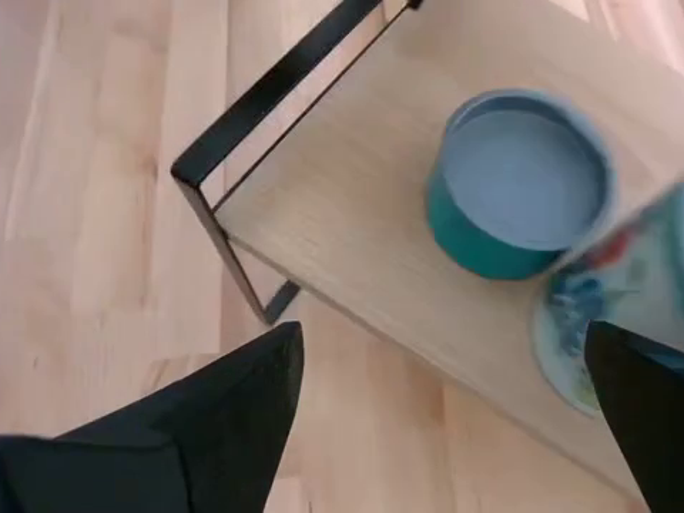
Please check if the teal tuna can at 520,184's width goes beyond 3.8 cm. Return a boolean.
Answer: true
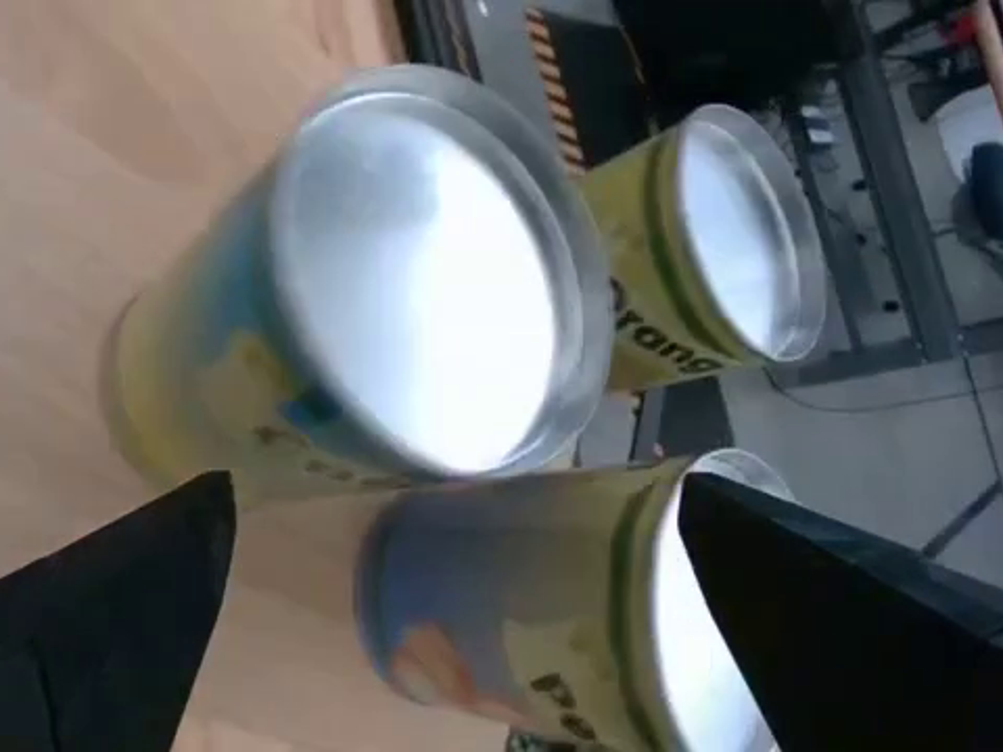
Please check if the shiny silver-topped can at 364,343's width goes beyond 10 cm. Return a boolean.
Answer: false
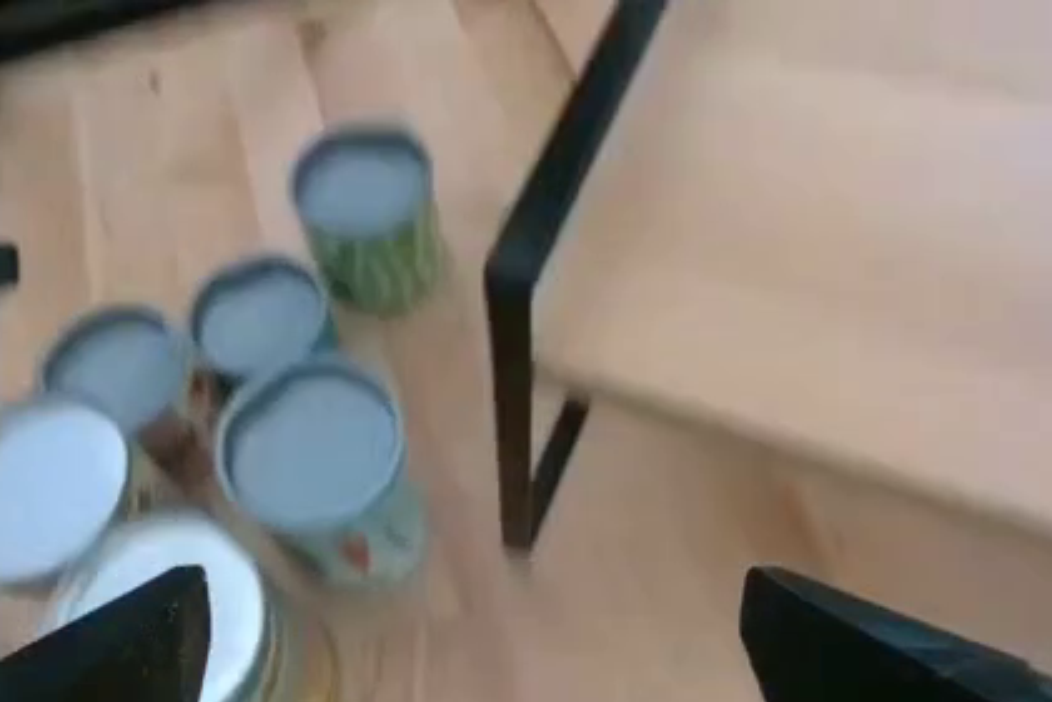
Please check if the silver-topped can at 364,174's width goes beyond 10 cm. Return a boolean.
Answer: false
